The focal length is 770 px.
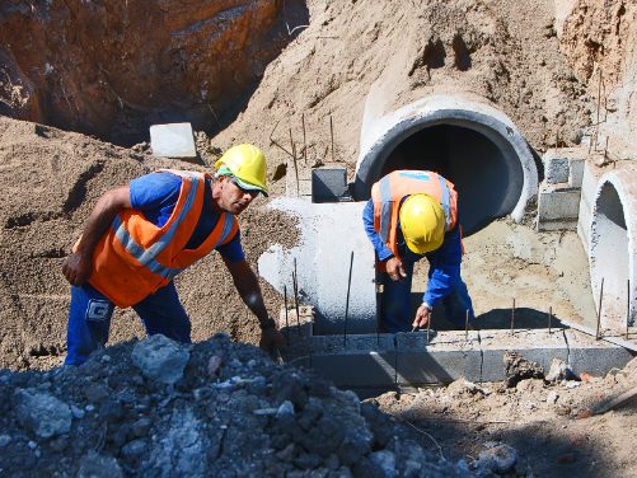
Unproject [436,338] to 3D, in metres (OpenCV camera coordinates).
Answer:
(0.74, 0.62, 4.81)

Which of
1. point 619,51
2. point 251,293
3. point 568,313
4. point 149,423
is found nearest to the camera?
point 149,423

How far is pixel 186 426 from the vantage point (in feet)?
8.94

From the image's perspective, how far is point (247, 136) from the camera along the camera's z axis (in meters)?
8.19

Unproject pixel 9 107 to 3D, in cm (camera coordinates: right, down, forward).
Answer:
(-277, -118, 701)

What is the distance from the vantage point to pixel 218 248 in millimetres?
3981

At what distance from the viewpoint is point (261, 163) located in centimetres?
369

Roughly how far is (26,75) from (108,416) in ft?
18.6

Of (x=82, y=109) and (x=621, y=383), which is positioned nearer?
(x=621, y=383)

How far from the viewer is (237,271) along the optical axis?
161 inches

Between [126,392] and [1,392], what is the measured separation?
45 centimetres

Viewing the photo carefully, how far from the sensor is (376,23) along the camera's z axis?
8.21 m

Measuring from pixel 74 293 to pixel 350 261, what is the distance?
174cm

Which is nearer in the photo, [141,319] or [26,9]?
[141,319]

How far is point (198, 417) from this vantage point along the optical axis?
9.04 feet

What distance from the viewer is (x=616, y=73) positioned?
7231 millimetres

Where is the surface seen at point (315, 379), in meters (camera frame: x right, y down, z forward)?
(-0.01, 0.55, 3.02)

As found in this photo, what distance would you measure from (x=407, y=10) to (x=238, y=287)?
15.5 feet

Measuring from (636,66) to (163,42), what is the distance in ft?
16.5

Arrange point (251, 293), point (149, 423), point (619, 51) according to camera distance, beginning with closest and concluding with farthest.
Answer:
point (149, 423), point (251, 293), point (619, 51)

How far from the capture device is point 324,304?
4.95m

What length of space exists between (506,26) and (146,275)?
541cm
